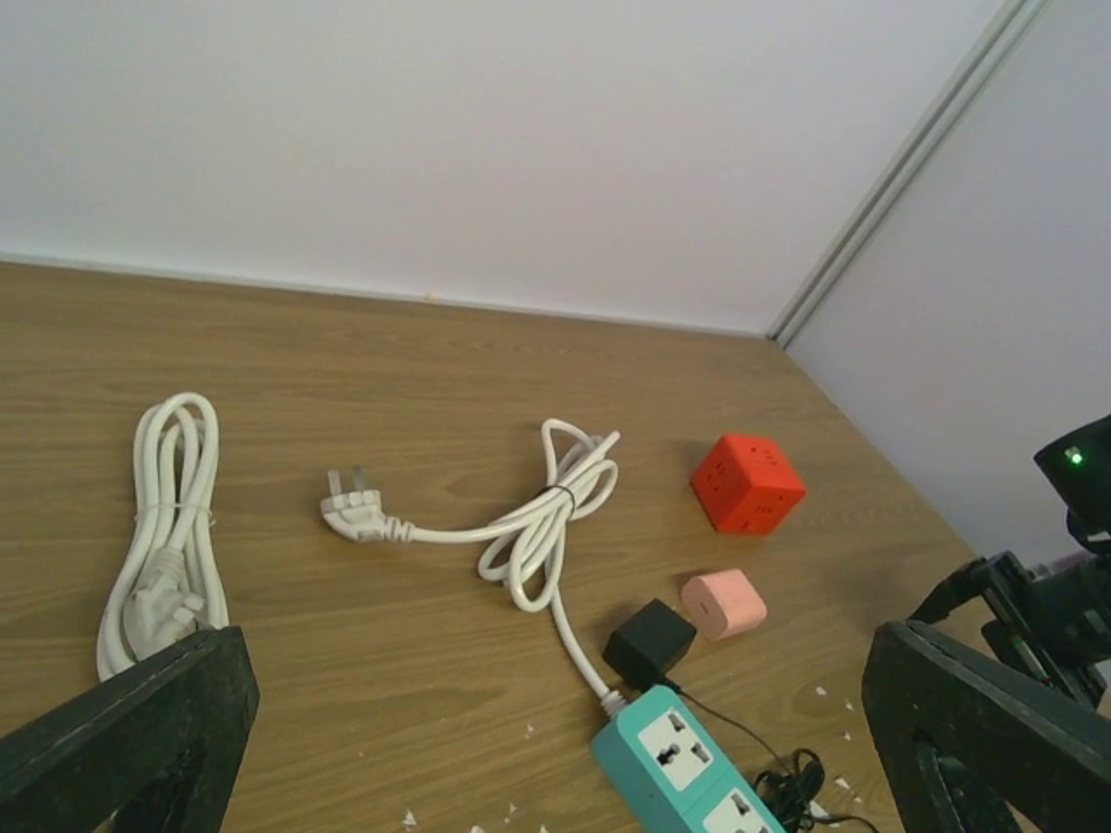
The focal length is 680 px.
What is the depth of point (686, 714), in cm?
37.6
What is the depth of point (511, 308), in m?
0.690
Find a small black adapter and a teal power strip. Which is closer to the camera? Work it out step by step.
Small black adapter: pixel (646, 646), depth ≈ 40.2 cm
Teal power strip: pixel (665, 764), depth ≈ 34.8 cm
Depths: 34.8 < 40.2
Closer to the camera: teal power strip
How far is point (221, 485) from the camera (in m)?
0.399
